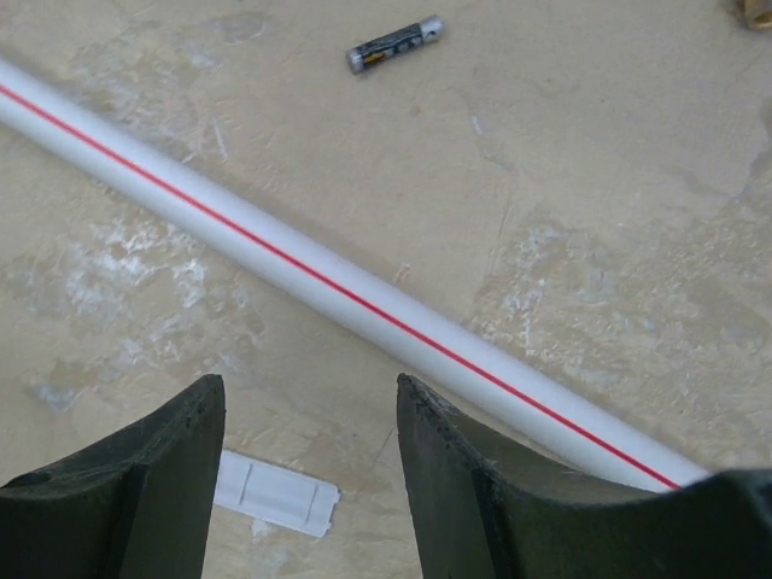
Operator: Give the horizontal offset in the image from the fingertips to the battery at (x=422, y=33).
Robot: right: 1.9 in
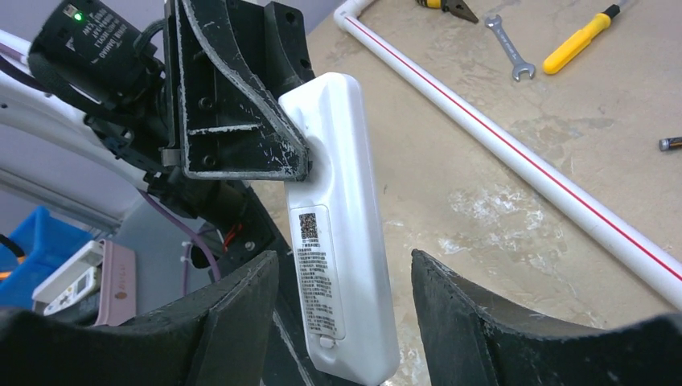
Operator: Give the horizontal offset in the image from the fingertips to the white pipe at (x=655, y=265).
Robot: right: 8.7 in
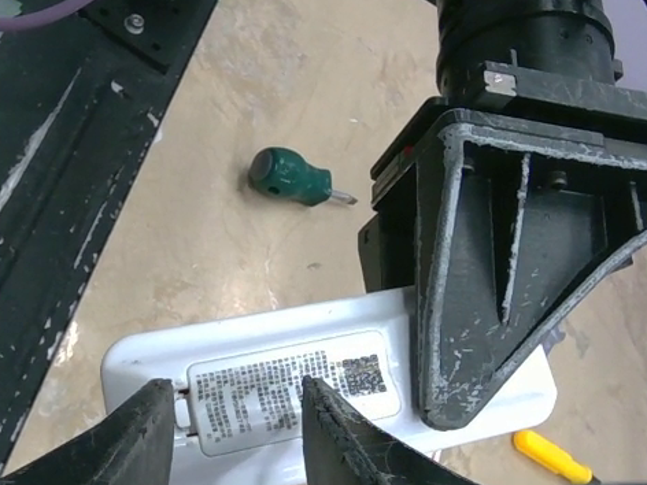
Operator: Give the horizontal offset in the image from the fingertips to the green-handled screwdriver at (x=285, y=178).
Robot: right: 1.2 in
